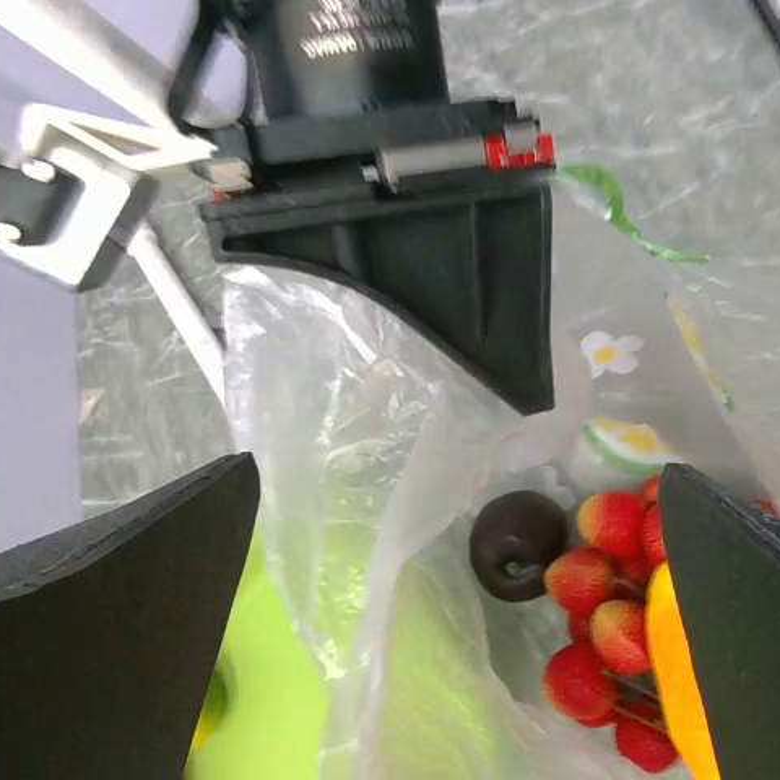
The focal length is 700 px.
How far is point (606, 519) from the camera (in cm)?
38.8
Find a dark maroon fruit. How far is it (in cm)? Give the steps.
Pixel: (517, 545)
Edge pixels: (491, 593), (540, 494)
Apparent size = √((540 - 491)² + (593 - 494)²) = 110 px
Real size ≈ 6.6 cm
Distance from the camera = focal length · real size / apparent size = 700 · 6.6 / 110 = 42.0 cm
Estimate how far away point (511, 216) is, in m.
0.221
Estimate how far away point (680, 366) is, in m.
0.436
